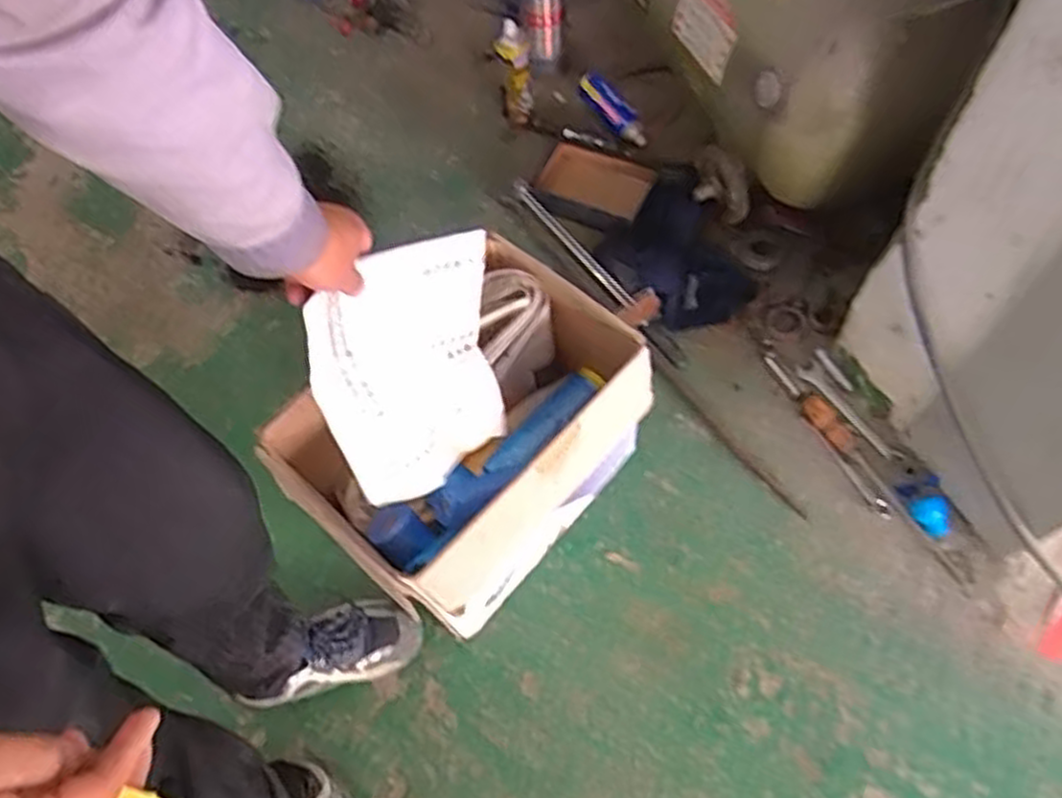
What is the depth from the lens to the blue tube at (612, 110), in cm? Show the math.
Edge pixels: (583, 75), (645, 145)
Physical size across the line of sight: about 18.9 cm
Size in the image = sqrt((645 - 583)^2 + (145 - 75)^2) = 94 px
Focal length: about 750 px
Depth = focal length * physical size / size in the image = 750 * 18.9 / 94 = 150.8 cm
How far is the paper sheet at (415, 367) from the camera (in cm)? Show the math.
Edge pixels: (407, 244), (407, 501)
Physical size across the line of sight: about 27.1 cm
Size in the image = 501 - 244 = 257 px
Depth = focal length * physical size / size in the image = 750 * 27.1 / 257 = 79.1 cm
